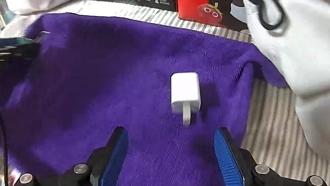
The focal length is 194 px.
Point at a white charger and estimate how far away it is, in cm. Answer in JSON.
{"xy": [185, 94], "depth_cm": 17.0}
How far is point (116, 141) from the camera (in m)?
0.097
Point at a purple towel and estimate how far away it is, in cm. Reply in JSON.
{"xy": [104, 87], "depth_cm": 21.4}
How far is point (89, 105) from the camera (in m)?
0.203
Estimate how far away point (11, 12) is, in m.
0.387
